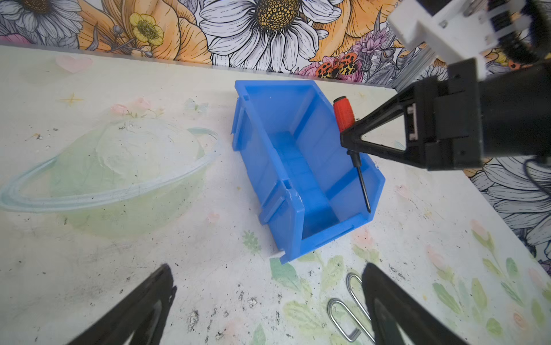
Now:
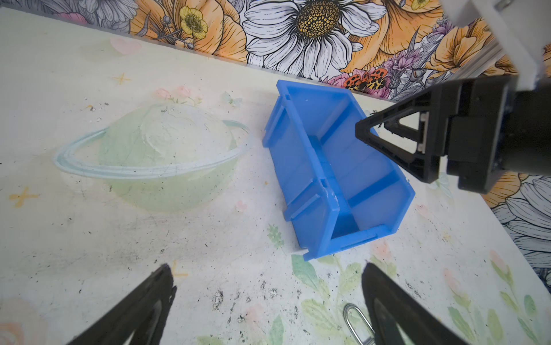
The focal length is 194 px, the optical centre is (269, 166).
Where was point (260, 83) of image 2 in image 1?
[227, 84]
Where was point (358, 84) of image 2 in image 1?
[329, 72]
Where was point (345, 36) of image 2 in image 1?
[309, 25]
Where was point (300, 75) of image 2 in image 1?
[270, 70]
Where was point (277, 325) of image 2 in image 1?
[258, 335]
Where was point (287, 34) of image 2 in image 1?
[248, 29]
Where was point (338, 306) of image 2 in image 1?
[322, 303]
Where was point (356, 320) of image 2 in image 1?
[341, 314]
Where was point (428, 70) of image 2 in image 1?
[397, 48]
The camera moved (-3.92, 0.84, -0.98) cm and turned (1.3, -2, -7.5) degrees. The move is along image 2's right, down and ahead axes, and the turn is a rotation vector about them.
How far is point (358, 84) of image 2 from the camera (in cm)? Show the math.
Same point in image 1: (329, 72)
Lens distortion: small, but non-square pixels can throw off triangulation
Depth: about 64.2 cm
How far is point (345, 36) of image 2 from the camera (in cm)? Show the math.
Same point in image 1: (309, 25)
Lens distortion: small, but non-square pixels can throw off triangulation
Depth: about 50.8 cm
